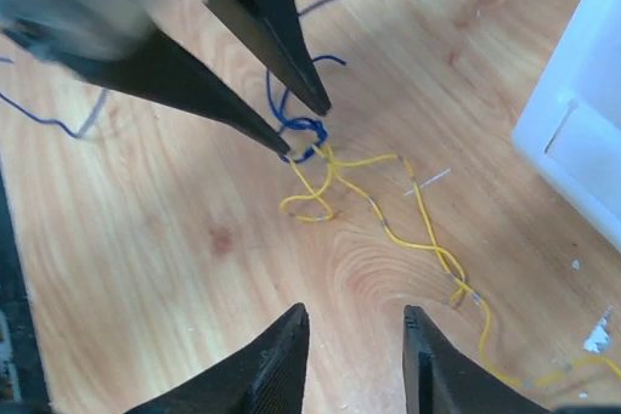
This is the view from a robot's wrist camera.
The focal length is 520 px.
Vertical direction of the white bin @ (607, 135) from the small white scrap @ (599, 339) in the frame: up
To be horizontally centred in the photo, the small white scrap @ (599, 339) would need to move left.
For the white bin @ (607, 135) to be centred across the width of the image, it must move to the left.
